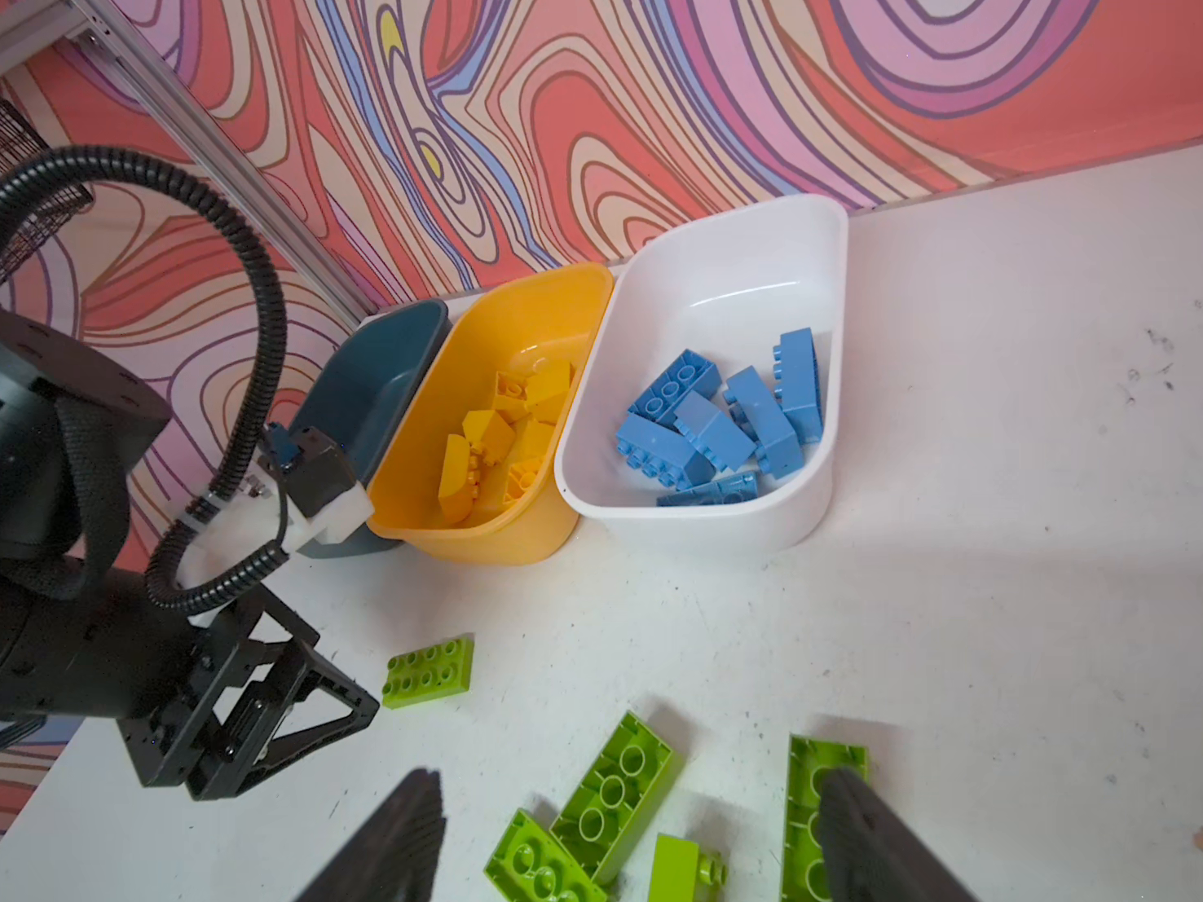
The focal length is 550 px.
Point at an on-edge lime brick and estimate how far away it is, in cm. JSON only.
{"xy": [607, 812], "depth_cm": 25.9}
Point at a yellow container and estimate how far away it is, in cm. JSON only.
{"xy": [536, 320], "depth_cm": 50.9}
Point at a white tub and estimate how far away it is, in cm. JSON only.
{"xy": [738, 276], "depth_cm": 43.0}
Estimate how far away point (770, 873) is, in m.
0.235
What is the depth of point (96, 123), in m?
0.574
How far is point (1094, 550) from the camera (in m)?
0.249
